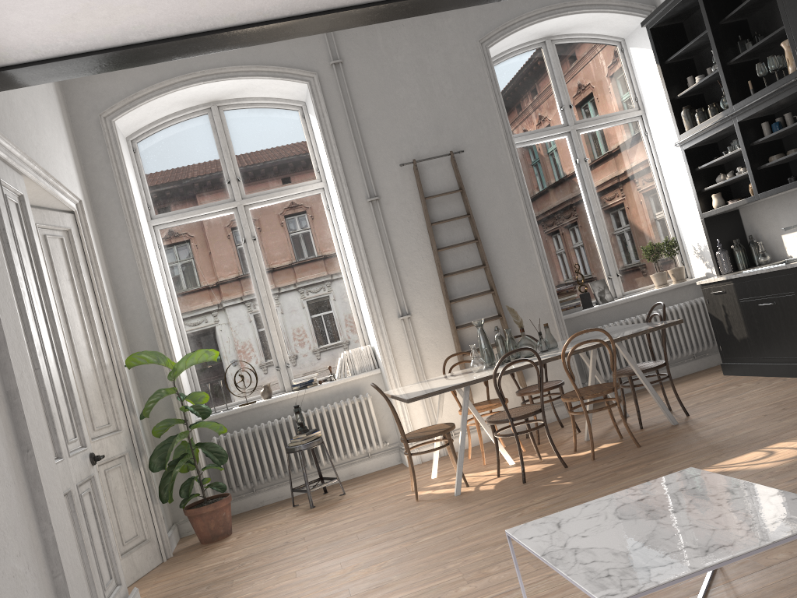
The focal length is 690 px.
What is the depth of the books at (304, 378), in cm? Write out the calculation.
Edge pixels: (292, 380), (317, 376)
Actual size ≈ 24.8 cm
Apparent size = sqrt((317 - 292)^2 + (380 - 376)^2) = 25 px
Distance = focal length * actual size / apparent size = 690 * 24.8 / 25 = 684.5 cm
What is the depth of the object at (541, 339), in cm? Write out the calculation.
Edge pixels: (530, 319), (542, 352)
Actual size ≈ 28.6 cm
Apparent size = sqrt((542 - 530)^2 + (352 - 319)^2) = 35 px
Distance = focal length * actual size / apparent size = 690 * 28.6 / 35 = 563.8 cm
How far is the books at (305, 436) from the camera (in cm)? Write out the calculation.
Edge pixels: (290, 442), (321, 434)
Actual size ≈ 28.7 cm
Apparent size = sqrt((321 - 290)^2 + (442 - 434)^2) = 32 px
Distance = focal length * actual size / apparent size = 690 * 28.7 / 32 = 618.8 cm
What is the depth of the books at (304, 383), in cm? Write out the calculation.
Edge pixels: (292, 385), (316, 379)
Actual size ≈ 24.3 cm
Apparent size = sqrt((316 - 292)^2 + (385 - 379)^2) = 25 px
Distance = focal length * actual size / apparent size = 690 * 24.3 / 25 = 670.7 cm
